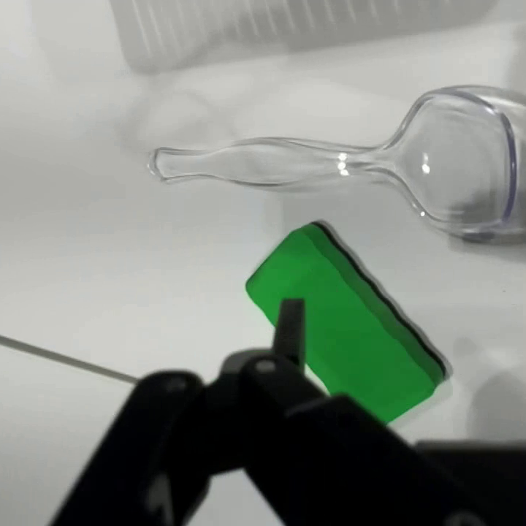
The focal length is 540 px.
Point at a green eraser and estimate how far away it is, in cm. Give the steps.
Pixel: (371, 359)
Opposite edges: (276, 248), (412, 407)
Size in the image = √((412 − 276)² + (407 − 248)²) = 209 px
Actual size ≈ 10.3 cm
Depth = focal length × actual size / size in the image = 540 × 10.3 / 209 = 26.6 cm
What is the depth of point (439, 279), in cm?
25.1
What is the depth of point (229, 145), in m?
0.284
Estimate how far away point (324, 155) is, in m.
0.259
